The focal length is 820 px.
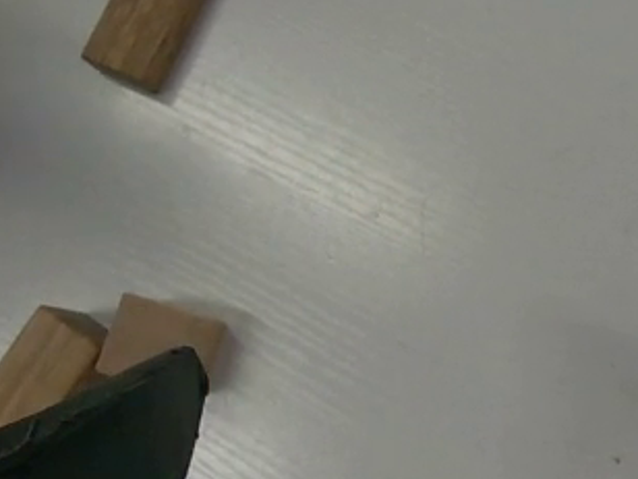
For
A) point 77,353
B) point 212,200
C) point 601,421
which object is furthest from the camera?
point 212,200

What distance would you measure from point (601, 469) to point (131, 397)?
20.9cm

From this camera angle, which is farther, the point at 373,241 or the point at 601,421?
the point at 373,241

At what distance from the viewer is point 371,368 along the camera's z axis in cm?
30.8

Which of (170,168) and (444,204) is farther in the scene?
(170,168)

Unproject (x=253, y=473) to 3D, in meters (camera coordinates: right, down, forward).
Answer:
(-0.024, 0.089, 0.313)

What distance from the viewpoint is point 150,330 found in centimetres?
30.3

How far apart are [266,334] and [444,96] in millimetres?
116

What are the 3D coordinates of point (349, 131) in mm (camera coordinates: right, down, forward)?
(13, -43, 328)

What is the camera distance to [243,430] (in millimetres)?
317

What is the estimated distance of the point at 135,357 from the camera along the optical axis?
0.302 meters

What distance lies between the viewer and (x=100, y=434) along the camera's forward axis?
0.381 feet

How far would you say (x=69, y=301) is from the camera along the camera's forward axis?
345 millimetres

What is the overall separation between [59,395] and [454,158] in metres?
0.169

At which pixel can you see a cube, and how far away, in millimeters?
(164, 332), 302 millimeters

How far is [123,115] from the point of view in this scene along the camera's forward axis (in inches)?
13.97

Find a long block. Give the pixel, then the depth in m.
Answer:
[30,368], 0.311 m

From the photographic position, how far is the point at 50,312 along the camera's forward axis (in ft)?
1.032

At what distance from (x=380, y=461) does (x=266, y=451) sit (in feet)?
0.144
